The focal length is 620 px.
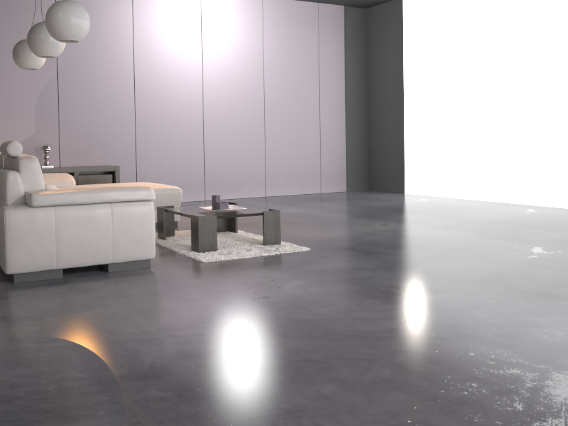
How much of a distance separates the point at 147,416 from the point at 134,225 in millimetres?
2225

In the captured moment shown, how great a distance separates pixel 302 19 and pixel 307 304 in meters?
7.13

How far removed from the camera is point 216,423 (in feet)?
6.06

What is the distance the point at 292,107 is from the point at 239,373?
7.52 metres

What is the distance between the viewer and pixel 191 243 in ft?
16.4

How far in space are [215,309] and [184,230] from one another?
9.44ft

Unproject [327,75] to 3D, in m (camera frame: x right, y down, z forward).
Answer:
(0.69, -2.19, 9.71)

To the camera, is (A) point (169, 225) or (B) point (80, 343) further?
(A) point (169, 225)

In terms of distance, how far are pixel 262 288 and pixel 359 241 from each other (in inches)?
68.9

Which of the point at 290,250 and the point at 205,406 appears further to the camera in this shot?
the point at 290,250

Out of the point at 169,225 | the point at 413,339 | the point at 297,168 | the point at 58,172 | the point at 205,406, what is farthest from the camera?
the point at 297,168

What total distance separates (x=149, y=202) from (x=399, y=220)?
3.15 m

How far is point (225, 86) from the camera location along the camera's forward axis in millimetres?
8821

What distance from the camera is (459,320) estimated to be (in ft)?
9.44

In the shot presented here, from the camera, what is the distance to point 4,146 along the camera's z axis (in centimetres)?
399

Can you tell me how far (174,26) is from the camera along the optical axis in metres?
8.34

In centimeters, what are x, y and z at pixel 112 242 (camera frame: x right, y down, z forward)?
(-109, 19, 392)

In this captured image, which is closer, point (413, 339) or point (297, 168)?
point (413, 339)

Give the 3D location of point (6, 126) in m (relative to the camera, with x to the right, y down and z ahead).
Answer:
(-3.39, -1.05, 7.37)

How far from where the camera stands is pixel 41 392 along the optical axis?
2067 mm

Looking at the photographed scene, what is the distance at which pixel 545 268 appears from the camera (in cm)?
398

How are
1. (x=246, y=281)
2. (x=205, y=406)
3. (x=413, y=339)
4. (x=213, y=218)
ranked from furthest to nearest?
(x=213, y=218)
(x=246, y=281)
(x=413, y=339)
(x=205, y=406)

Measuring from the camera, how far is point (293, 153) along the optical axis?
31.2 ft
